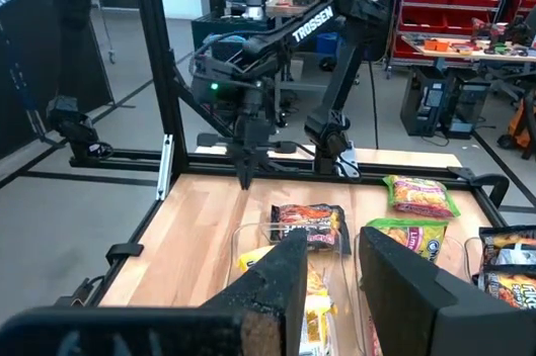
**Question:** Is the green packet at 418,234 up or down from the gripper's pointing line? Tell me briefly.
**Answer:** Go down.

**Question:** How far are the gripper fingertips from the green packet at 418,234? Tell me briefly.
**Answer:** 16.4 in in a straight line.

